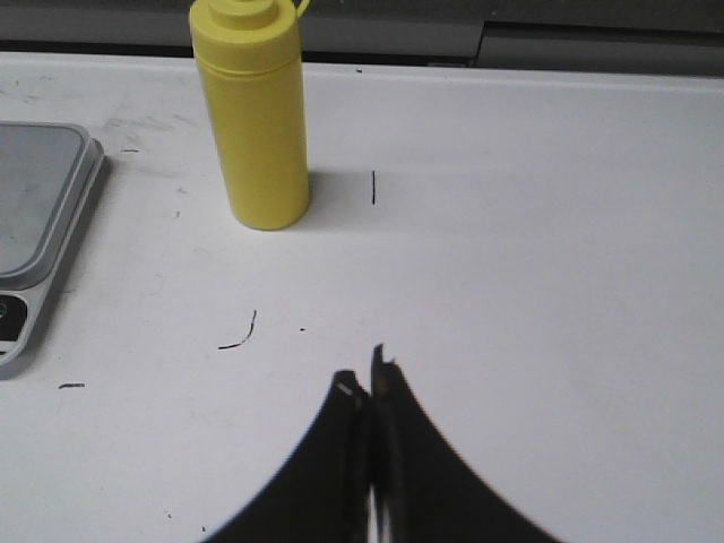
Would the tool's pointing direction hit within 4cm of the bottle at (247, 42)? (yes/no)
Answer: No
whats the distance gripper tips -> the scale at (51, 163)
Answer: 38.7cm
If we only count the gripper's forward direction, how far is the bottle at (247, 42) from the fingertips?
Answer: 22.3cm
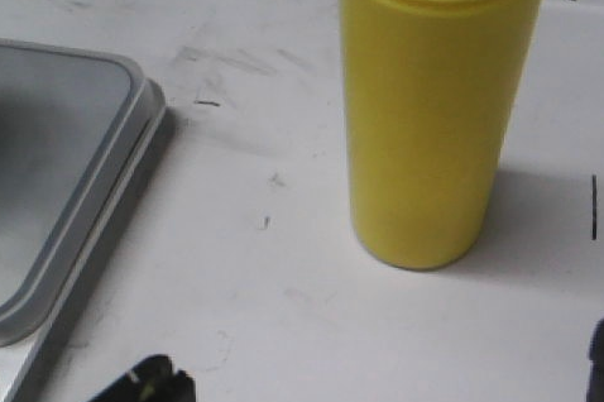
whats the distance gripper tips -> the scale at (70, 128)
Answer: 22.9cm
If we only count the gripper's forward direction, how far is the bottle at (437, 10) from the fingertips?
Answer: 7.6cm
